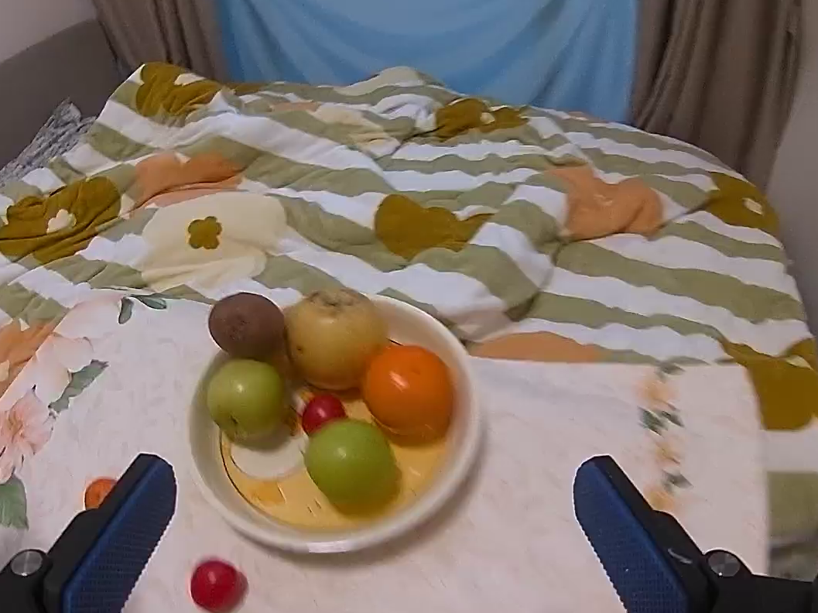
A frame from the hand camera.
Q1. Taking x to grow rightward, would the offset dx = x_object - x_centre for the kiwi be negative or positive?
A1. negative

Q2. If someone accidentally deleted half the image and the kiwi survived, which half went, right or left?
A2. right

